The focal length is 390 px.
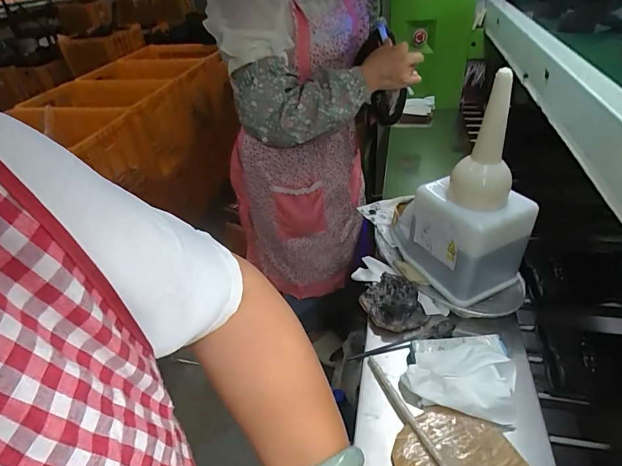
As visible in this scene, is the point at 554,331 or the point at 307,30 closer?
the point at 554,331

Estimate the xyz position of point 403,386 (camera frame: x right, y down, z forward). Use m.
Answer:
(0.132, 0.220, 0.550)

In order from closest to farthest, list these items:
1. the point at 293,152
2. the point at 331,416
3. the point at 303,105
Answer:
the point at 331,416
the point at 303,105
the point at 293,152

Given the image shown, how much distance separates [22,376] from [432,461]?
0.463m

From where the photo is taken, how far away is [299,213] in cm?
100.1

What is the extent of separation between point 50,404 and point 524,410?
563 millimetres

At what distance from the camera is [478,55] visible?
1453 mm

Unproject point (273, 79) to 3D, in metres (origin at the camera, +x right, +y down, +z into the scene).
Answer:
(-0.065, -0.273, 0.693)

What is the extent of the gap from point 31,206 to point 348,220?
968mm

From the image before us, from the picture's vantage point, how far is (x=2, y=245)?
15.9 centimetres

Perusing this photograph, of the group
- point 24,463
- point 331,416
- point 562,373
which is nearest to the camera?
point 24,463

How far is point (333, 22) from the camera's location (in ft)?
2.851

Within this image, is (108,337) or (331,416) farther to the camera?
(331,416)

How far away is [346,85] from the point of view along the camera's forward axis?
0.727 meters

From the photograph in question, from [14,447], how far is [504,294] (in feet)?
2.283

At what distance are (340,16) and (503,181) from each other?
1.714ft

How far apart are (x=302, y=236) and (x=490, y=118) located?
0.567m

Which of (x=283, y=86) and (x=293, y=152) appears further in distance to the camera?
(x=293, y=152)

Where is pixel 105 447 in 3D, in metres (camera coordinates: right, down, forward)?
(-0.091, 0.095, 0.173)

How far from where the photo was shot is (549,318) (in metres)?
0.625

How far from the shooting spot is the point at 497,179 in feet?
1.954

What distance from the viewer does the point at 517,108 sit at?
95.9 cm

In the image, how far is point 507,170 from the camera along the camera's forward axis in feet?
1.904
